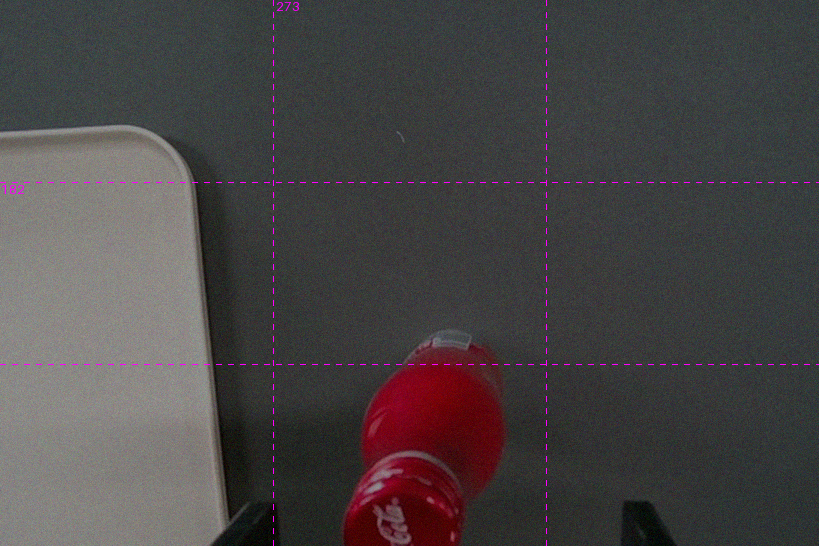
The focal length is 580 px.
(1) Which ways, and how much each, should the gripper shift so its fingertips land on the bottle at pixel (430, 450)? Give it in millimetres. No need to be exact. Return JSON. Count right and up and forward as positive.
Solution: {"right_mm": -4, "up_mm": 16, "forward_mm": 5}
